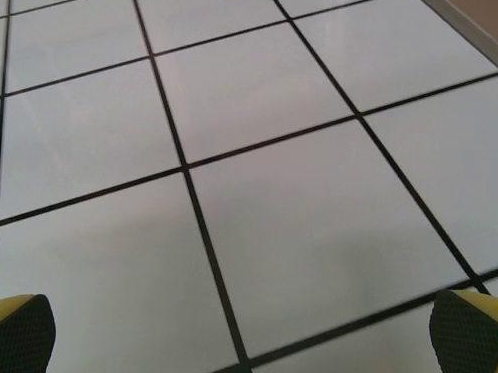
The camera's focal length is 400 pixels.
> I'm curious how wide the tile located at (324,242) is.
[1] 0.049 m
[2] 0.095 m
2
